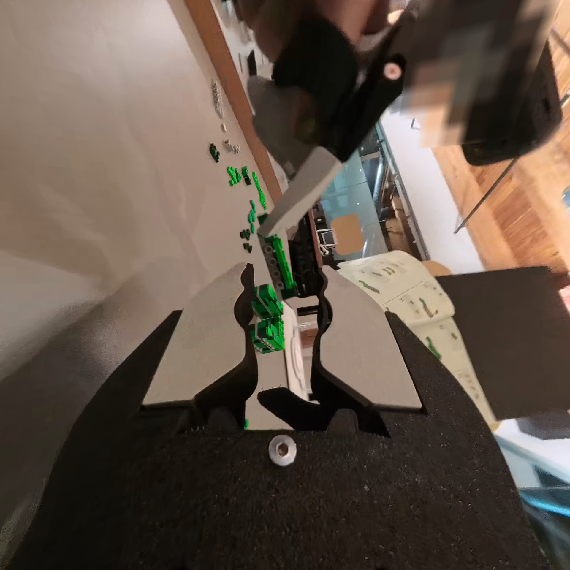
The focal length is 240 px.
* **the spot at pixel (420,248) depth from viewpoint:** 160.4 inches
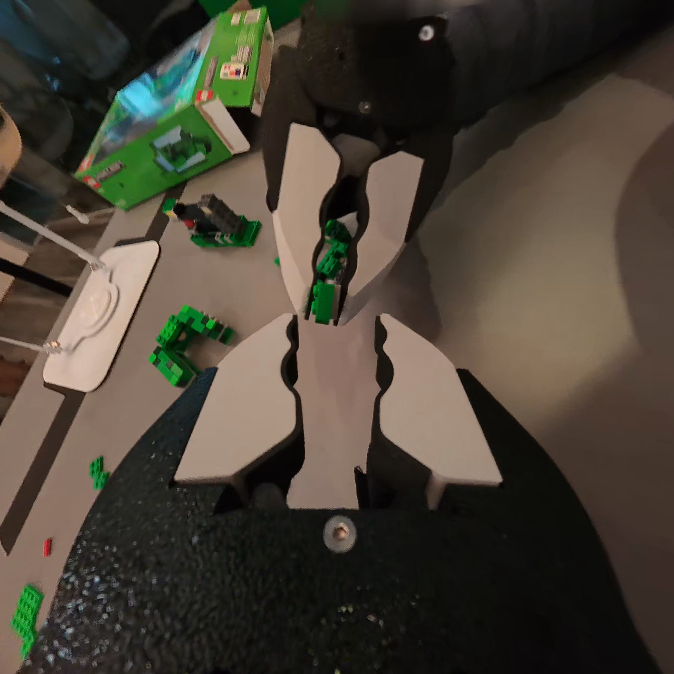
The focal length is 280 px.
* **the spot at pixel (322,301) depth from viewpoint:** 5.0 inches
